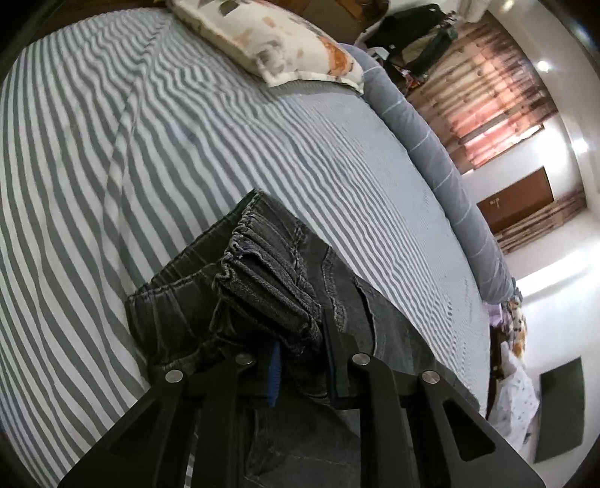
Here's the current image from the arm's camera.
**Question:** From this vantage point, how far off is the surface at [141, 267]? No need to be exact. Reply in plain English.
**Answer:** Around 14 centimetres.

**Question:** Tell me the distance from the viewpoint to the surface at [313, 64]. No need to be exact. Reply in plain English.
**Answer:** The camera is 34 centimetres from the surface at [313, 64].

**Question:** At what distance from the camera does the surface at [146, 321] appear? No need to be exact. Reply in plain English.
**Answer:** 11 centimetres, roughly.

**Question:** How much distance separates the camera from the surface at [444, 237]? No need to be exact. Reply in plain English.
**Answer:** The surface at [444, 237] sits about 71 centimetres away.

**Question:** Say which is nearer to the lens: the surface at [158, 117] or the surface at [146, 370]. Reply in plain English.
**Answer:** Closer: the surface at [146, 370]

